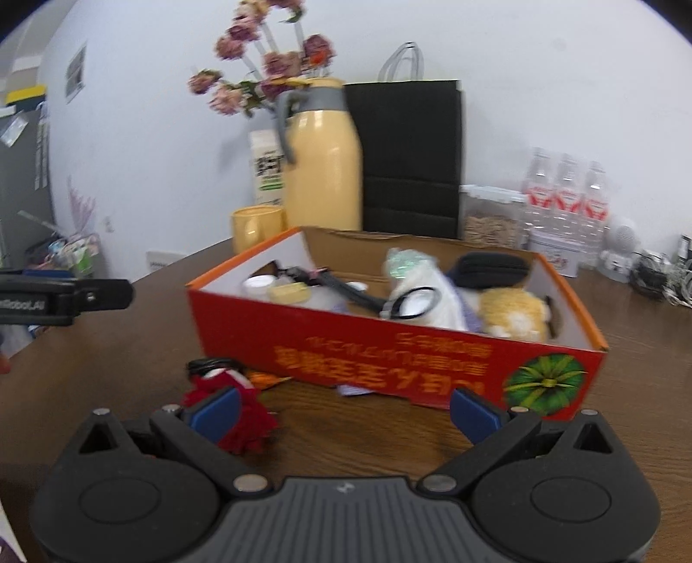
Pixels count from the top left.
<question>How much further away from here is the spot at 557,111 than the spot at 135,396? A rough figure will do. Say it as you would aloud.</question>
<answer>twenty-two centimetres</answer>
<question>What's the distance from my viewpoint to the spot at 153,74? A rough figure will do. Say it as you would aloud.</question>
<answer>eighty centimetres</answer>
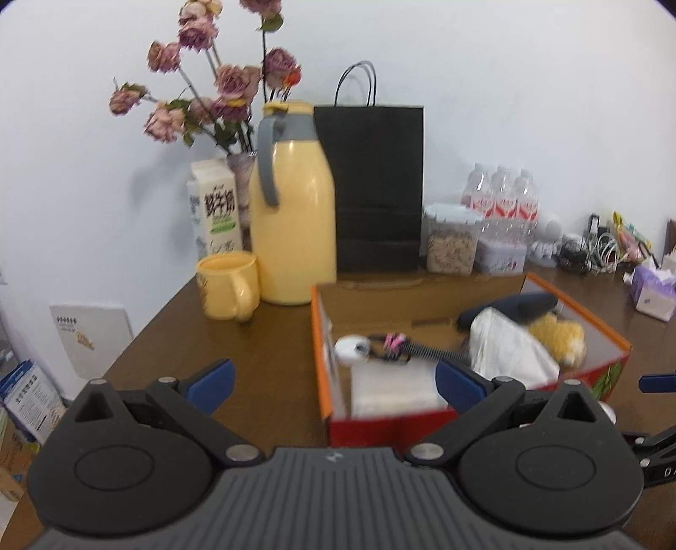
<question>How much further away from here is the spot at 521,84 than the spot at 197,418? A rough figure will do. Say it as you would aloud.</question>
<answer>forty-eight centimetres</answer>
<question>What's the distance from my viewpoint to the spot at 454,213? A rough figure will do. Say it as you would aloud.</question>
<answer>fifty-seven centimetres</answer>
